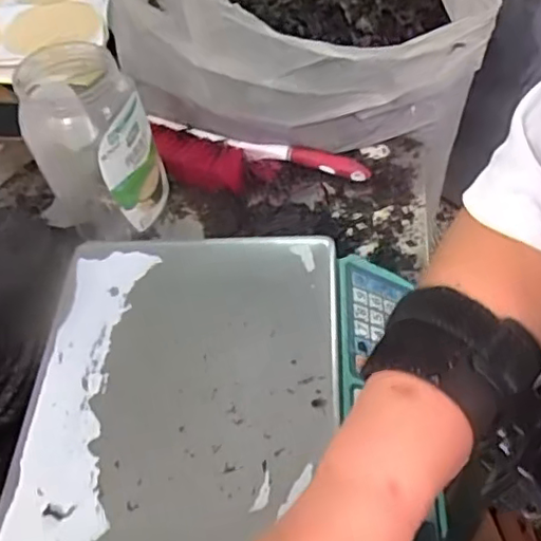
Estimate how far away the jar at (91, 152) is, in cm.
81.0
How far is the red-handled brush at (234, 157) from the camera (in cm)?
88.7
